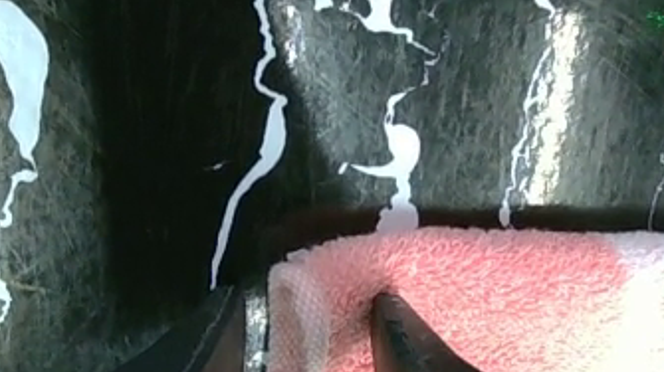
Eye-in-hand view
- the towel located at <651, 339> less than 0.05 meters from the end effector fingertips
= no
